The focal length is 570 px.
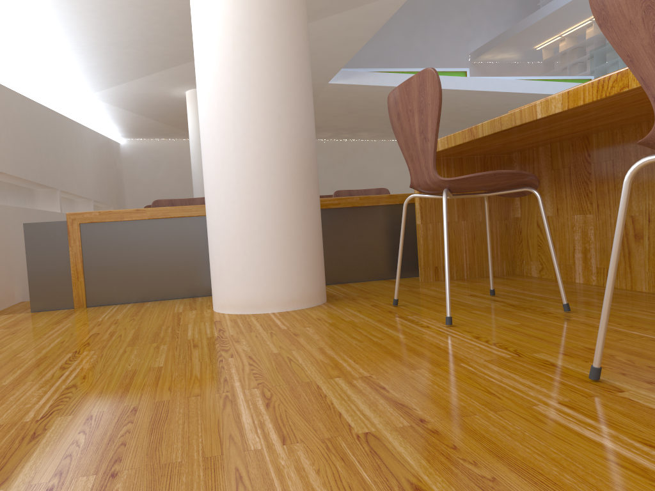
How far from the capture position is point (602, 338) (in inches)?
37.1

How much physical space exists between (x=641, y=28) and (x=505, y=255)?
1.87 meters

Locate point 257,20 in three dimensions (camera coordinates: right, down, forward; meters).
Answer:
(-0.24, -0.76, 1.91)

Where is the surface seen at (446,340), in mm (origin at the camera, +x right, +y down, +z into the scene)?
(282, 225, 1347)

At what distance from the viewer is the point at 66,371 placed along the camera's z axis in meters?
1.29

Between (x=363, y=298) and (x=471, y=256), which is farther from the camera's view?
(x=471, y=256)

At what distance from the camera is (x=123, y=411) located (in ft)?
3.17

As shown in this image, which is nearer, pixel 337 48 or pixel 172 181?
pixel 337 48

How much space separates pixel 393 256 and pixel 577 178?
0.92 m

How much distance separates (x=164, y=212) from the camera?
8.19 feet

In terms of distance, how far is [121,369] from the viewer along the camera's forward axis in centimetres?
127

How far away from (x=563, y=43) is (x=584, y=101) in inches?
518

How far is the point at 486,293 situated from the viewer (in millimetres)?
2075

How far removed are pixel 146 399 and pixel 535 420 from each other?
665 millimetres

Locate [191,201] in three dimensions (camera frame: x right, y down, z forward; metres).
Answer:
(-0.82, -0.26, 3.41)

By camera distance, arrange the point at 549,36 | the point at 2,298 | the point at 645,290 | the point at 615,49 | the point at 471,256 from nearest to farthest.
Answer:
the point at 615,49 → the point at 645,290 → the point at 471,256 → the point at 2,298 → the point at 549,36

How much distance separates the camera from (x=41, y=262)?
239cm

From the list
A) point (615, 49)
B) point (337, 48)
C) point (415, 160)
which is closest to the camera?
point (615, 49)

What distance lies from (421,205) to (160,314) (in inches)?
47.0

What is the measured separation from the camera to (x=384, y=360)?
119 centimetres

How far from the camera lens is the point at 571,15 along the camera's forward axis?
11.5m

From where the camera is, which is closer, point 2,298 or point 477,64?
point 2,298

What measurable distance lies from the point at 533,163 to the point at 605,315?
161 centimetres
